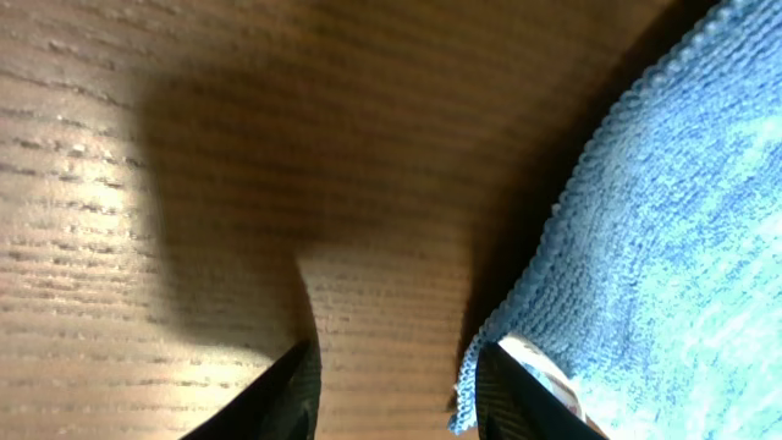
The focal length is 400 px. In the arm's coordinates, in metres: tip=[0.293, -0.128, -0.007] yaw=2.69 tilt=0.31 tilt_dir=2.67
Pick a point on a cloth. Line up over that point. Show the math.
Cloth: at (644, 300)
Going straight down, the gripper lands at: (381, 338)
Offset right in the picture ≈ 0.079 m
Offset up in the picture ≈ -0.001 m
Picture right, in the arm's axes = (cos(yaw), sin(yaw)) = (cos(2.69), sin(2.69)) = (-0.900, 0.436)
Picture up, in the arm's axes = (-sin(yaw), cos(yaw)) = (-0.436, -0.900)
Move = offset right · picture right + offset up · picture up = 0.079 · (-0.900, 0.436) + (-0.001) · (-0.436, -0.900) = (-0.071, 0.035) m
Goal = tip + move = (0.293, -0.128) + (-0.071, 0.035) = (0.222, -0.093) m
Length of the move = √((-0.071)² + 0.035²) = 0.079 m
Lined up before moving (within 0.02 m)? 0.079 ≥ 0.02, so no
